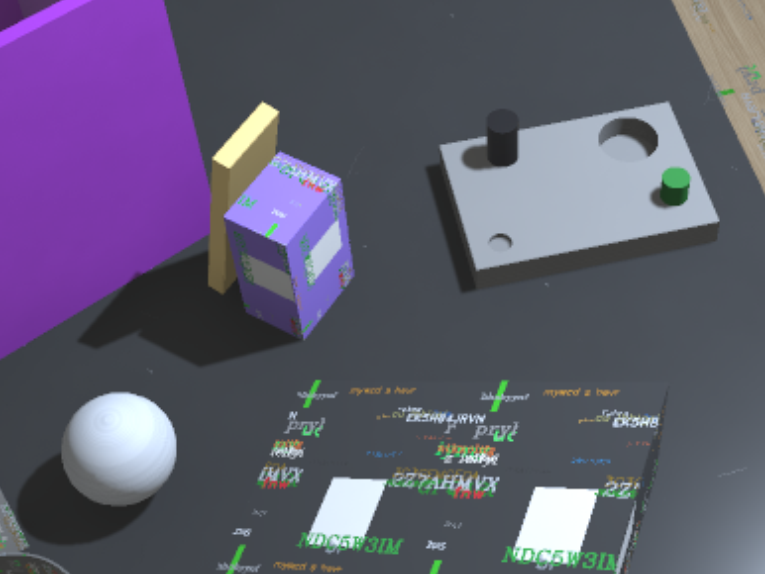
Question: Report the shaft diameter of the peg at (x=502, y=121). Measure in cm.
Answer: 2

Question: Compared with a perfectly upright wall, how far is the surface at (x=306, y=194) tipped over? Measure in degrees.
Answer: 90

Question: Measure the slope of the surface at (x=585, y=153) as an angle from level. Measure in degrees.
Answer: 0

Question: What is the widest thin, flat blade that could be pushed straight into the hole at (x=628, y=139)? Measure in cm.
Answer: 4

